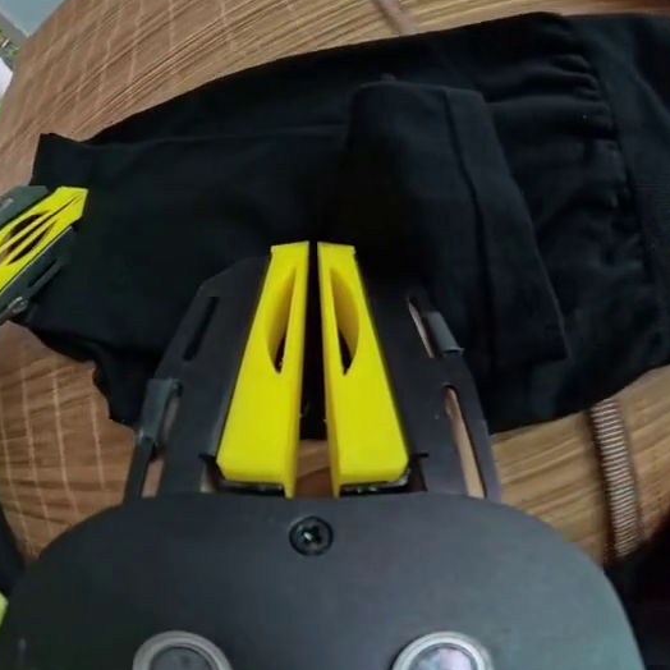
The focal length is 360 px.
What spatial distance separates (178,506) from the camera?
0.176ft

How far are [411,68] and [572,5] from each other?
19.1cm

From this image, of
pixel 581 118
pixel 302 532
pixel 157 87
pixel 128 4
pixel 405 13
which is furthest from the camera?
pixel 128 4

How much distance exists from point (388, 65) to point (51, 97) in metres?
0.690

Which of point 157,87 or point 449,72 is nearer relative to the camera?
point 449,72

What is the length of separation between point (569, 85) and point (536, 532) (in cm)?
24.6

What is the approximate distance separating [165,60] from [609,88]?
0.484 meters

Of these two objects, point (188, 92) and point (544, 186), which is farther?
point (188, 92)

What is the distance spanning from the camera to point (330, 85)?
23.4cm

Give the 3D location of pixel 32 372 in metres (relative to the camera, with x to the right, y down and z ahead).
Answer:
(-0.353, 0.062, 0.333)

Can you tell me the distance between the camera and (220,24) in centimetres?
31.4

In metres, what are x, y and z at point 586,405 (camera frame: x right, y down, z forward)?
(0.135, 0.044, 0.167)

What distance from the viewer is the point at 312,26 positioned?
0.871ft

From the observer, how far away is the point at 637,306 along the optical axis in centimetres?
15.0

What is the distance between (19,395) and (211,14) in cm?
55.4

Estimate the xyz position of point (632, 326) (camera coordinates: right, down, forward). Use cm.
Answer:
(15.6, 0.3, 15.2)

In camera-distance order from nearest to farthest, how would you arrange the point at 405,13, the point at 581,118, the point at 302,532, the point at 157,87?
the point at 302,532 < the point at 581,118 < the point at 405,13 < the point at 157,87

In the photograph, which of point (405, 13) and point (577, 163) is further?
point (405, 13)

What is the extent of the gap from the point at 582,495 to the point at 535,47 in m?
0.286

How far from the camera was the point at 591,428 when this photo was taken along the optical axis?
16.8cm

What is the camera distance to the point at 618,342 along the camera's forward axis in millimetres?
156

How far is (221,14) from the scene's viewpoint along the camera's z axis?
318mm

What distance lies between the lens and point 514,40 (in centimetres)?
17.5
